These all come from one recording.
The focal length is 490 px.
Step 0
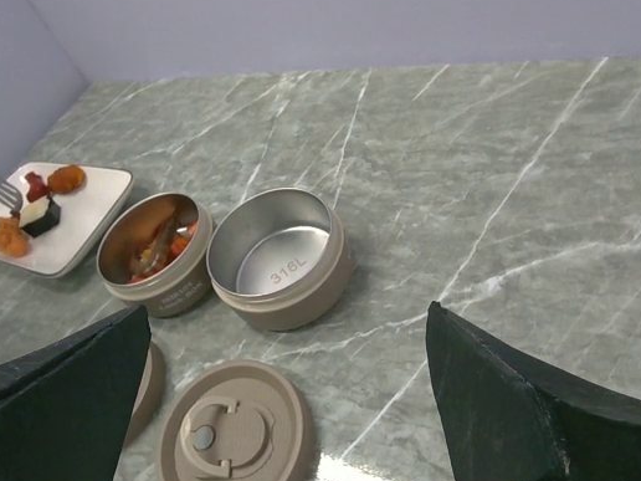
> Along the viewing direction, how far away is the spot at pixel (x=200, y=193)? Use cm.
Estimated at 54.9 cm.
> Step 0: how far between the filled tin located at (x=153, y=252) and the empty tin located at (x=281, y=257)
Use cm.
About 13.1 cm apart.
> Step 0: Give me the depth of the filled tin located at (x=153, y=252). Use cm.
Looks like 46.7 cm.
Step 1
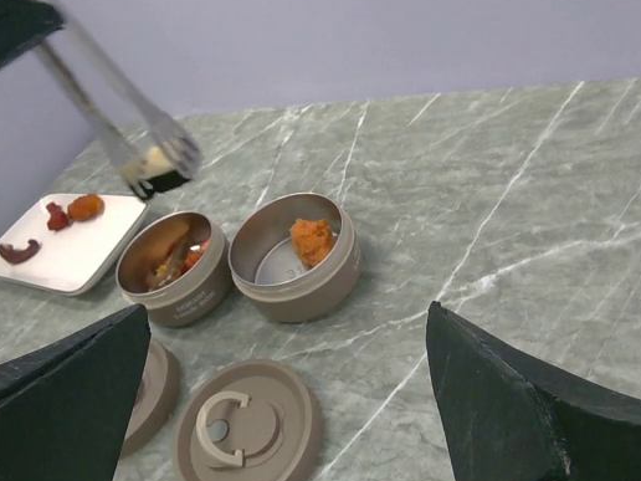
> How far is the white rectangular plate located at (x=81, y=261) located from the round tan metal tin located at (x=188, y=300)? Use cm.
About 23.8 cm, straight-line.
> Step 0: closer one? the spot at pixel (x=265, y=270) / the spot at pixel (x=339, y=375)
The spot at pixel (x=339, y=375) is nearer the lens.
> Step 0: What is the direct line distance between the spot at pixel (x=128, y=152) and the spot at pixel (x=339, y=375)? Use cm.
My estimate is 46.4 cm.
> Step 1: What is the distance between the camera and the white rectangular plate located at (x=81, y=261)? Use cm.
59.8 cm.
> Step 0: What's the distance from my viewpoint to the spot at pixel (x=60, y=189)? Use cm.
Roughly 61.6 cm.
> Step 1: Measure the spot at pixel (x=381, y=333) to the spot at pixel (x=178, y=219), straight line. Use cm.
I'd say 25.3 cm.
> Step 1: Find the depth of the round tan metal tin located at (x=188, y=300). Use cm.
I'd estimate 44.4 cm.
